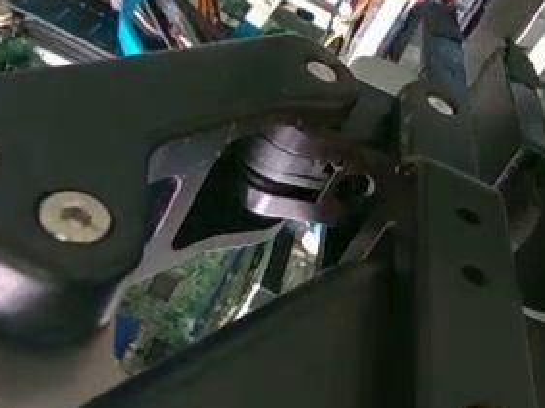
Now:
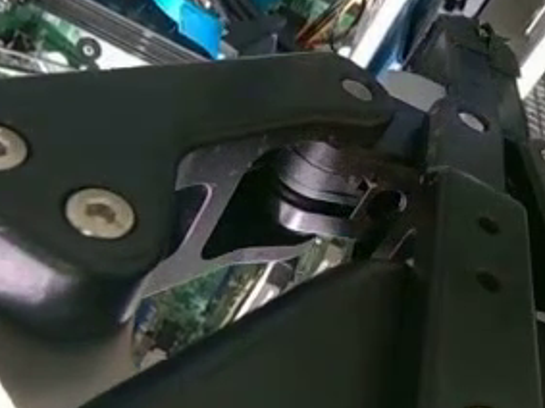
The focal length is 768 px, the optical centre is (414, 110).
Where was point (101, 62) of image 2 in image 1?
hidden
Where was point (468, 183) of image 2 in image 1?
on the gripper
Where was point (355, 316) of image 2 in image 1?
on the gripper
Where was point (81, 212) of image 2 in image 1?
on the gripper
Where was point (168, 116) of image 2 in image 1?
on the gripper
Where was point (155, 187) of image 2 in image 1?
on the gripper
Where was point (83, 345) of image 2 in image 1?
on the gripper
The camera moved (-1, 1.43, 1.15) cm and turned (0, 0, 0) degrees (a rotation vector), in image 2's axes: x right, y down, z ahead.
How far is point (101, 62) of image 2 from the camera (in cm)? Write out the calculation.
In image 1: hidden, so can't triangulate
Estimated depth: about 36.6 cm
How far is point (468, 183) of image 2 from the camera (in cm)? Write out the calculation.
In image 1: it moves with the camera, so can't triangulate
Estimated depth: about 9.8 cm
